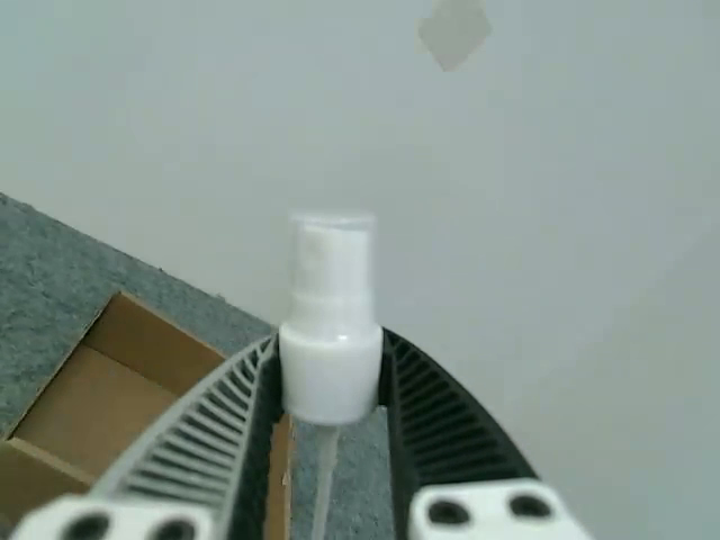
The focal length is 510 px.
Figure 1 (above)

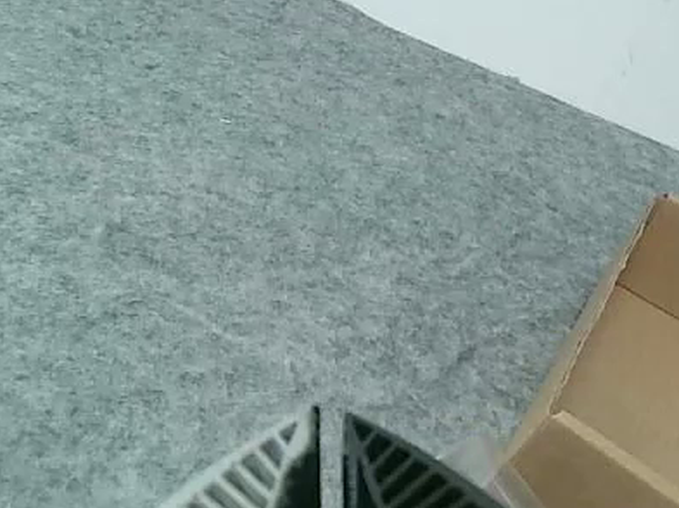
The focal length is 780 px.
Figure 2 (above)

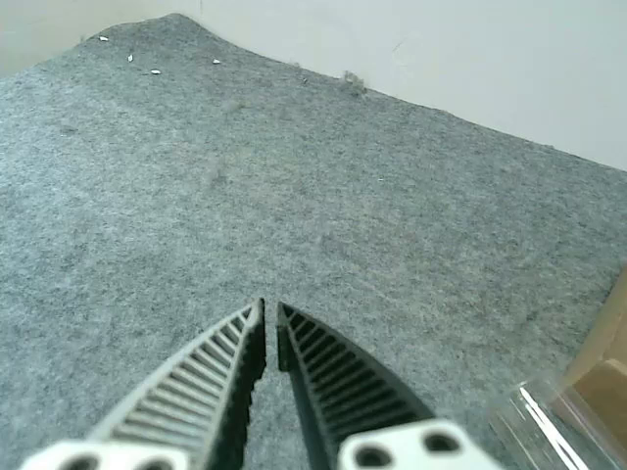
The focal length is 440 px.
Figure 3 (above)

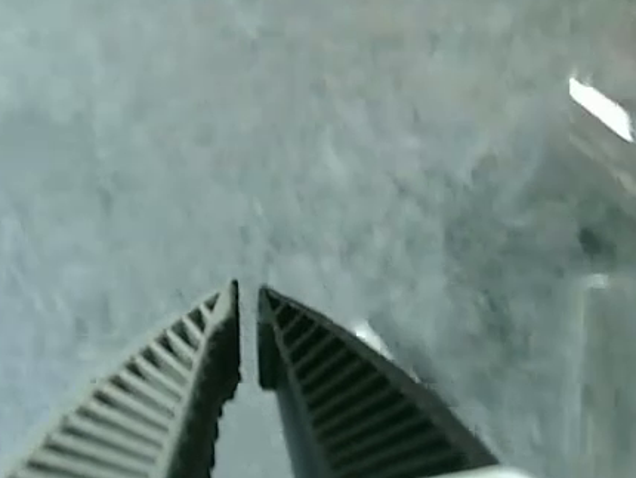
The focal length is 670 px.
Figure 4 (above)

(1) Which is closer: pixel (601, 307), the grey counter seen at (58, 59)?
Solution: It looks like pixel (601, 307) is nearer.
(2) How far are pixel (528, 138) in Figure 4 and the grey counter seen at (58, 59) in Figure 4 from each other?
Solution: ~220 mm
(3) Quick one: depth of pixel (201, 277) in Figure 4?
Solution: Somewhere near 264 mm.
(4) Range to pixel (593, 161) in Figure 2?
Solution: Roughly 474 mm from the viewpoint.
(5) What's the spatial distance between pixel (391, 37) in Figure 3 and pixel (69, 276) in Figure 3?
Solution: 433 mm or so.
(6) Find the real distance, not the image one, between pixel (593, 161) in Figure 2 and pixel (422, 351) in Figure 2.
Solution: It's about 211 mm.
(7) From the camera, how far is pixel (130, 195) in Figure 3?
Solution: It's 352 mm away.
